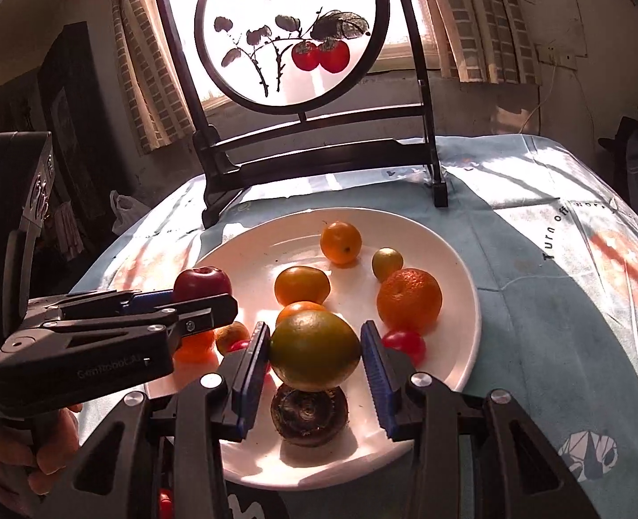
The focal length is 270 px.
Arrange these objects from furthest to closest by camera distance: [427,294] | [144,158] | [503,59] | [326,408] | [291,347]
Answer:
1. [144,158]
2. [503,59]
3. [427,294]
4. [326,408]
5. [291,347]

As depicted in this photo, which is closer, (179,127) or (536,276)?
(536,276)

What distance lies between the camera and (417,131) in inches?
32.56

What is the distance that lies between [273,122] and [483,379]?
104.6 centimetres

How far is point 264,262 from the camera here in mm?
282

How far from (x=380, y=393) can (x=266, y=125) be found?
1.071m

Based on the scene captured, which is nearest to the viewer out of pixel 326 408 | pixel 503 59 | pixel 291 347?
pixel 291 347

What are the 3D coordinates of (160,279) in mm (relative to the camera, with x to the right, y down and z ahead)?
(-206, 27, 313)

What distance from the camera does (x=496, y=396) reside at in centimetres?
6.4

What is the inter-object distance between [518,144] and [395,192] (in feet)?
0.976

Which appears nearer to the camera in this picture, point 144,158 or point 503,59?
point 503,59

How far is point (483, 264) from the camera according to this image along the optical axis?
205 millimetres

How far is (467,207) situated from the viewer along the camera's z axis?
0.277 m

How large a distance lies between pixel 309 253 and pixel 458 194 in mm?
201

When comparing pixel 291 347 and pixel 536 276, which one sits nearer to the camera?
pixel 291 347

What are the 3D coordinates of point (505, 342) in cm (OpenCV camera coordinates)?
(12.3, 5.5, 14.4)

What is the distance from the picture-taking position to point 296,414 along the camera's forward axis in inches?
5.05

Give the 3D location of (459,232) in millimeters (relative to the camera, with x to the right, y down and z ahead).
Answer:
(142, -27, 251)

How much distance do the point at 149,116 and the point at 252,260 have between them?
101.0 cm

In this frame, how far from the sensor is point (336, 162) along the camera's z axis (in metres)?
0.378

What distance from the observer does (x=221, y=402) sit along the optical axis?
0.071m

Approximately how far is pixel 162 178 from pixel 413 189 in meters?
1.365

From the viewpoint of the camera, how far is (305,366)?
10.5 cm
